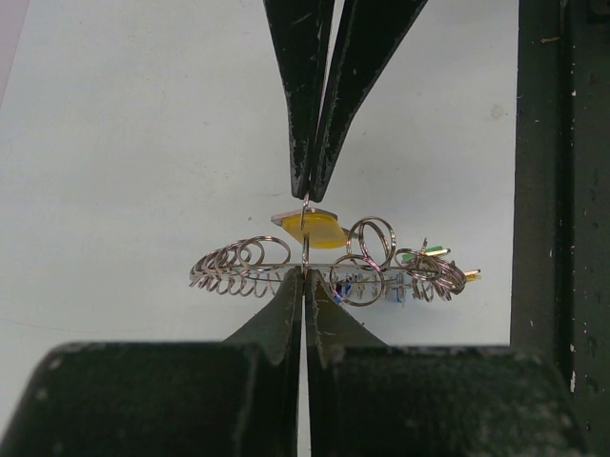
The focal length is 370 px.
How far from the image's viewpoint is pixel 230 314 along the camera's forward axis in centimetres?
38.1

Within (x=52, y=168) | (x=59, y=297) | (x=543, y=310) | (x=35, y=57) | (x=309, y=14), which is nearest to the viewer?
(x=309, y=14)

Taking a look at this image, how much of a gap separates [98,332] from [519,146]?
483mm

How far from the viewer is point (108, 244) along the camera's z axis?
1.480ft

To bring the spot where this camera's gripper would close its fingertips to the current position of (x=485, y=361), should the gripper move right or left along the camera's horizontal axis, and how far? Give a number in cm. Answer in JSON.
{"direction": "right", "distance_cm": 1.8}

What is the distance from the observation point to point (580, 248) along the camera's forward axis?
0.290 meters

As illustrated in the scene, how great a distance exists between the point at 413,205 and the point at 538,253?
109 millimetres

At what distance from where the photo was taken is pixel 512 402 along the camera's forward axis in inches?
1.23

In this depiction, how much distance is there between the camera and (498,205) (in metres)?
0.320

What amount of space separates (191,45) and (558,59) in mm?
407

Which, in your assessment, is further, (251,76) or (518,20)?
(251,76)

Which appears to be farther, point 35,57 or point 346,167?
point 35,57

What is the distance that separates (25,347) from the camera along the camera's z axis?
18.18 inches

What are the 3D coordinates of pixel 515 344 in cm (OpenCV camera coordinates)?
(16.7, 9.1, 29.8)

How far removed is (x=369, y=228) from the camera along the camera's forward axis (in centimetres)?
35.4

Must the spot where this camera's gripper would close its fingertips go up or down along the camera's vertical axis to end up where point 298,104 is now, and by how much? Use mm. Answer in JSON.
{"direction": "up", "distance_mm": 54}

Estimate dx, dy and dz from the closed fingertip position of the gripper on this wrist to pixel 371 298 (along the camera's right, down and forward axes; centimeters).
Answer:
(6.0, 4.4, 19.2)

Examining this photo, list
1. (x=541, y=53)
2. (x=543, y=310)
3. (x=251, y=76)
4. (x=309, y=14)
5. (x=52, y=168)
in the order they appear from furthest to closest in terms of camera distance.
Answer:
(x=52, y=168)
(x=251, y=76)
(x=541, y=53)
(x=543, y=310)
(x=309, y=14)

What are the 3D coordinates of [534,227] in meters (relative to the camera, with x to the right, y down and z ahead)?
(0.189, -0.004, 0.310)

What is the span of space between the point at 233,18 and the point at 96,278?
359 mm

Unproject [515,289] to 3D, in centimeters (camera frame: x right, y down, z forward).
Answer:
(17.1, 4.8, 30.6)

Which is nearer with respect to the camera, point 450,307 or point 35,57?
point 450,307

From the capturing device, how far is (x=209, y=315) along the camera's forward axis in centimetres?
38.8

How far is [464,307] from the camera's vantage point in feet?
1.026

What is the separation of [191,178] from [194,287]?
125 mm

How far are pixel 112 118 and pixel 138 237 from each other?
0.574 ft

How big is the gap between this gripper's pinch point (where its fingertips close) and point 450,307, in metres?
0.213
